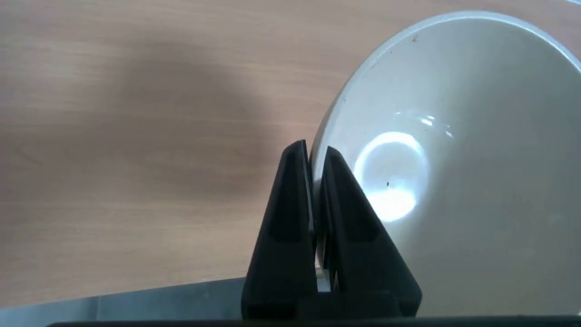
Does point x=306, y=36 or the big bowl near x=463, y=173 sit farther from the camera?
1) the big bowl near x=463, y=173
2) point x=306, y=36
2
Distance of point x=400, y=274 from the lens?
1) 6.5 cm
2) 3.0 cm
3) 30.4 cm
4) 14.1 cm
1
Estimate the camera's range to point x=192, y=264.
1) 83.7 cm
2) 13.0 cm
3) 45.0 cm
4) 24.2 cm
4
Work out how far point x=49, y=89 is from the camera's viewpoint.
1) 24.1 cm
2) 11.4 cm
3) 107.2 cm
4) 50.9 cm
1
